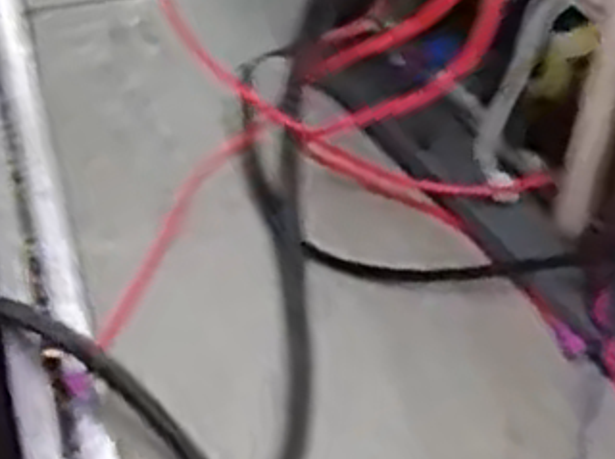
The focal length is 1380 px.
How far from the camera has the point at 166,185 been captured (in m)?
0.699

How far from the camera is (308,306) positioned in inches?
25.90

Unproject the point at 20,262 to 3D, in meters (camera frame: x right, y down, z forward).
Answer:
(-0.144, 0.016, 0.683)

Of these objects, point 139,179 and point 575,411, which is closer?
point 575,411

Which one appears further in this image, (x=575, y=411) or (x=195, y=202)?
(x=195, y=202)

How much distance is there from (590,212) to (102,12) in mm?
306

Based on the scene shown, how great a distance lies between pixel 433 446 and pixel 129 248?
0.582 ft

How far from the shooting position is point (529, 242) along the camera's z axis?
2.283 feet

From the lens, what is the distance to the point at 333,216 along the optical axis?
27.07 inches

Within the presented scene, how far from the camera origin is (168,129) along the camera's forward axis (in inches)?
28.73

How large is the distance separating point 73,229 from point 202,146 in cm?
7.9

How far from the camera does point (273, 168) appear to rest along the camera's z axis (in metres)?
0.690

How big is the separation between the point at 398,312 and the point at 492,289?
0.045 meters

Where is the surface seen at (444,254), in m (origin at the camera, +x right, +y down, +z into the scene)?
(0.069, 0.013, 0.702)

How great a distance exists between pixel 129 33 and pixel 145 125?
7.9 cm

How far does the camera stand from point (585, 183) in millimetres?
674

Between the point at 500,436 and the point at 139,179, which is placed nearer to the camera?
the point at 500,436

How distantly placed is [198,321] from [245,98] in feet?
0.390

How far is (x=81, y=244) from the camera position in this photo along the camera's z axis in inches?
26.79

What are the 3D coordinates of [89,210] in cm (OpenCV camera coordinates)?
(-11.1, -1.0, 69.4)

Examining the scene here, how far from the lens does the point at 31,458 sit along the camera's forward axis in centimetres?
60.4
